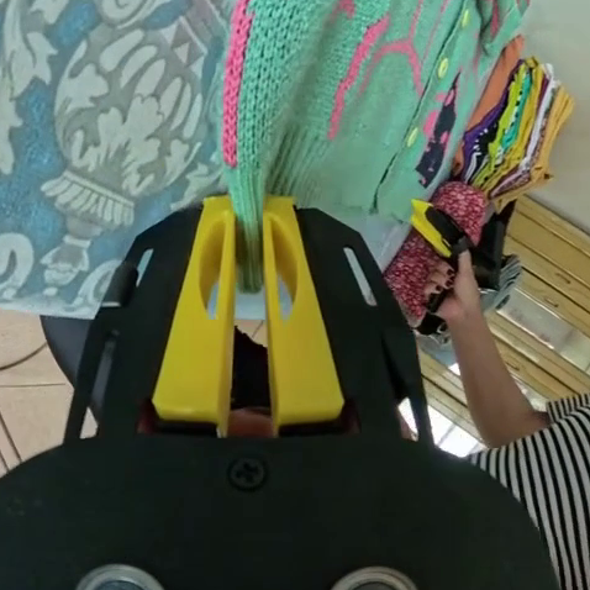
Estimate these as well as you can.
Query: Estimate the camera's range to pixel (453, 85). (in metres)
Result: 0.53
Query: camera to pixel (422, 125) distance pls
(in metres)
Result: 0.49
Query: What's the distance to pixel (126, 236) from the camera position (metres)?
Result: 0.18
